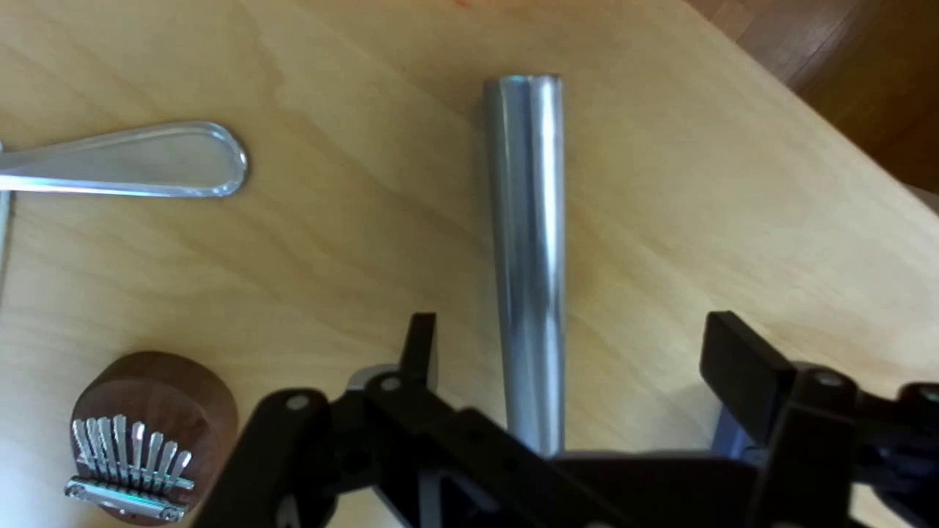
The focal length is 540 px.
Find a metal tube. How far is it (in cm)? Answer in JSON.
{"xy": [523, 96], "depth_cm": 14.9}
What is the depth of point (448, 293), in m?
0.195
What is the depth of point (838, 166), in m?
0.177
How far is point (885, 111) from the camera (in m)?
0.921
